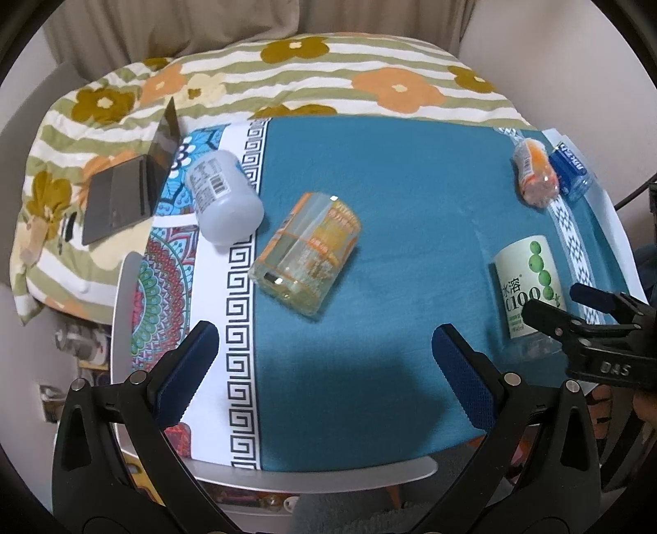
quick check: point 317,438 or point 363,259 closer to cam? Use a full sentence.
Between point 317,438 and point 363,259, the lens is nearest to point 317,438.

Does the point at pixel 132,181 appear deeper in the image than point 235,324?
Yes.

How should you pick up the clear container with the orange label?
Grip it gently around its sides so the thin clear wall isn't crushed.

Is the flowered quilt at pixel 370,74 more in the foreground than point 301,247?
No.

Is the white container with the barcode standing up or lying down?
Lying on its side

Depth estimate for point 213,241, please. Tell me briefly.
In camera coordinates, point 213,241 has a depth of 0.21 meters.

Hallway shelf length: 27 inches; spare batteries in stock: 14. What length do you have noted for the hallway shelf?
The hallway shelf is 27 inches long.

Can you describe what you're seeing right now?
Several bottles and containers are scattered on a small table with a teal cover, next to a striped, flowered bedspread, with dark gripper jaws in the foreground.

